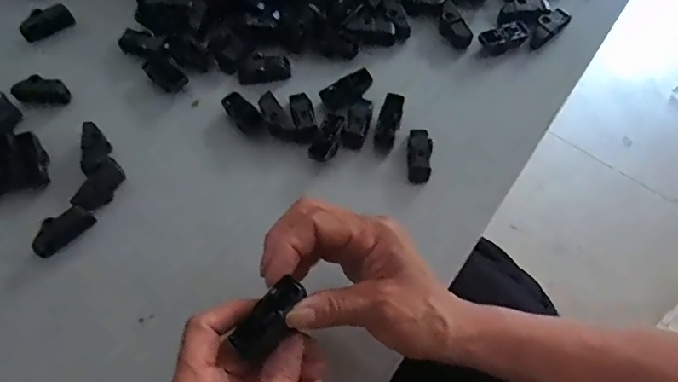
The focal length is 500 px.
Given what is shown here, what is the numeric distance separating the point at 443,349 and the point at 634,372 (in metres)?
0.126

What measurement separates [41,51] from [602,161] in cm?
102.7

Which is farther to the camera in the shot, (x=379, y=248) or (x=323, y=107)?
(x=323, y=107)

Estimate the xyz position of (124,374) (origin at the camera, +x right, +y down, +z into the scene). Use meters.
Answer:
(-0.149, 0.128, 0.349)

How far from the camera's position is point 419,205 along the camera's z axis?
414 mm

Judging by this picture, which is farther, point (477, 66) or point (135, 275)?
point (477, 66)

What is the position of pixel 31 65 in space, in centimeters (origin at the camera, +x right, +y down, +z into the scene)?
(-28.2, -11.5, 45.9)

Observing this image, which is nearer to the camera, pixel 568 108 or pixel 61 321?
pixel 61 321

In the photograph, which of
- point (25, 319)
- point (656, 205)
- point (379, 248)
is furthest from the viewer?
point (656, 205)

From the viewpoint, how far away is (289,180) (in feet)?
1.327

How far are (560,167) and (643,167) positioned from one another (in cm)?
19.6

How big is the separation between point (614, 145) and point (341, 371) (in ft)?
3.210

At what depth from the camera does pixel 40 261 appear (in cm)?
37.6

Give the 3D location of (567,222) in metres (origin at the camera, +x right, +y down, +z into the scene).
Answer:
(0.462, 0.063, 1.011)

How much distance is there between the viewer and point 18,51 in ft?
1.536

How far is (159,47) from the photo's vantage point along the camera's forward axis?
45.5 centimetres

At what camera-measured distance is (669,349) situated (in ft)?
1.045

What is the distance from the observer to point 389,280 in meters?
0.282

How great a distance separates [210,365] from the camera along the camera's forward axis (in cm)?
27.1

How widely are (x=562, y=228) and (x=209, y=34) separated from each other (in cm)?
82.6

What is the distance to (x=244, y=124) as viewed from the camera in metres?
0.420

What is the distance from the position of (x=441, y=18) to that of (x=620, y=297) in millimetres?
751

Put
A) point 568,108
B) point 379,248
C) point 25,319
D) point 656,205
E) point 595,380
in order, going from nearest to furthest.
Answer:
1. point 379,248
2. point 595,380
3. point 25,319
4. point 656,205
5. point 568,108
